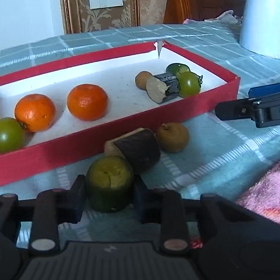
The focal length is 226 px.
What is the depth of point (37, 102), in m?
0.218
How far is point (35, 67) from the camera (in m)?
0.318
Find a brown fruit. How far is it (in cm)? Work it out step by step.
Position in the image: (173, 137)
Endpoints: (170, 122), (175, 152)
Size in the image = sqrt((175 - 170)^2 + (152 - 122)^2) = 30 px
Actual size ≈ 2.7 cm
Distance from the camera = focal length * actual size / size in the image = 226 * 2.7 / 30 = 20.3 cm
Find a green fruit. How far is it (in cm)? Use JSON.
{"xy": [110, 183], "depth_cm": 13.6}
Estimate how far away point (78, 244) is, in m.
0.060
